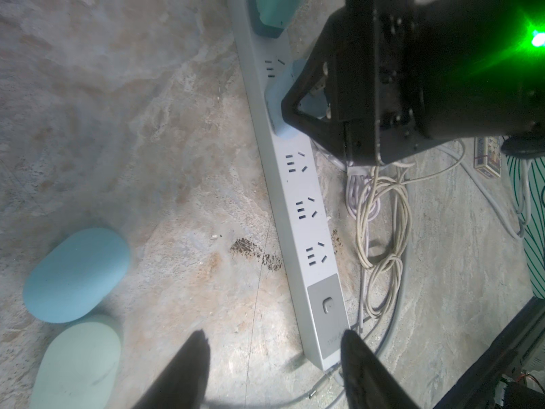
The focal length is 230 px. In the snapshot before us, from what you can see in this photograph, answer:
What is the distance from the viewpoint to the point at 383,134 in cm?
10.2

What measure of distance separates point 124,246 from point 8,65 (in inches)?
5.63

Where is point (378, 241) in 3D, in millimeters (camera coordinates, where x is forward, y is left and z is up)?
(306, -142, -47)

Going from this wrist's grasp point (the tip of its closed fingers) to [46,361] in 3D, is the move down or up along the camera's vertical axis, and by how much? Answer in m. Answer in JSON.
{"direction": "down", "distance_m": 0.038}

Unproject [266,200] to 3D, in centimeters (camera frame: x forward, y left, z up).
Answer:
(23.5, 0.6, 0.4)

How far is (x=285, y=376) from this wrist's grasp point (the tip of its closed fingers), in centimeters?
17.1

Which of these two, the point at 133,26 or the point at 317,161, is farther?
the point at 317,161

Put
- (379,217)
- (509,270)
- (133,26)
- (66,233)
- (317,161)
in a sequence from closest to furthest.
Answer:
(66,233), (133,26), (317,161), (379,217), (509,270)

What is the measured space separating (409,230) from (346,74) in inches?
11.30

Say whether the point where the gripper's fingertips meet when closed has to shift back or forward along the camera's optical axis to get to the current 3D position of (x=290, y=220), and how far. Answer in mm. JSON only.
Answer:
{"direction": "forward", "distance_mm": 118}

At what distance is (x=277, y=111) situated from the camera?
204 mm

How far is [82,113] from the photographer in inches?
6.94

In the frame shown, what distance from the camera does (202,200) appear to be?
206 mm

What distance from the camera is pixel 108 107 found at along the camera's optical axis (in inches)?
7.24

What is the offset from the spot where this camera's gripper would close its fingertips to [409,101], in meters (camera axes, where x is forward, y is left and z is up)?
(0.012, -0.063, 0.096)

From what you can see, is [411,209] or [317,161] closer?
[317,161]

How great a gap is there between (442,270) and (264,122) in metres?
0.358

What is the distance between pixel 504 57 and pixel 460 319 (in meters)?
0.437

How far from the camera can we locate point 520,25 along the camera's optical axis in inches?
2.98

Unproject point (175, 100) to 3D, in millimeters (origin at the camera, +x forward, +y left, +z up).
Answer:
(207, 87, 87)

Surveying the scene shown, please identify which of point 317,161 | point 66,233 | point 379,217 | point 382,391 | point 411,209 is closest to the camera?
point 382,391

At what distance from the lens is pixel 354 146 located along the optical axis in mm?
115

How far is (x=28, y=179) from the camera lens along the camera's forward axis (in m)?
0.159

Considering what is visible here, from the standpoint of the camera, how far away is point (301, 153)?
22.5 cm

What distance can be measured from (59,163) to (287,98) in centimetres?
17.5

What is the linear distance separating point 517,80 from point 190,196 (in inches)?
7.92

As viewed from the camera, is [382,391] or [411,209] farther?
[411,209]
